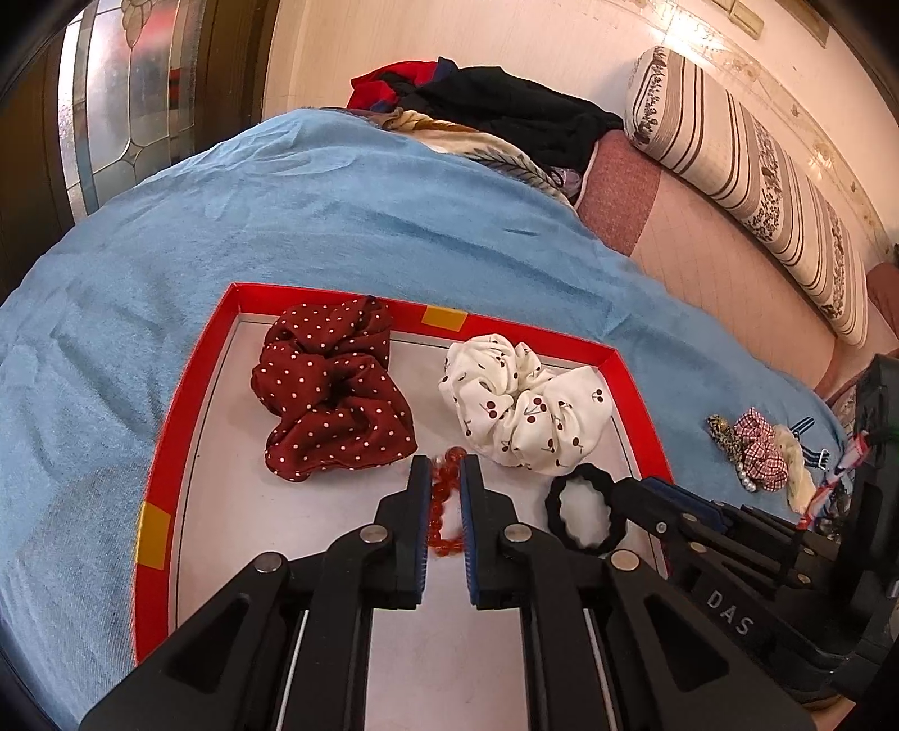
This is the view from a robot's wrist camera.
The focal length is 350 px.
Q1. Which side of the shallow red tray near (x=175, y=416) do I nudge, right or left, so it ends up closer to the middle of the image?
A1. left

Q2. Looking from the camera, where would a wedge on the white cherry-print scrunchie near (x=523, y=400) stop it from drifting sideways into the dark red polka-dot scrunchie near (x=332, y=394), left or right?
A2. left

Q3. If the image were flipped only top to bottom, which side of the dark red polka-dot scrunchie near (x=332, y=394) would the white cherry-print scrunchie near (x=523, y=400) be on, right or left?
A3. right

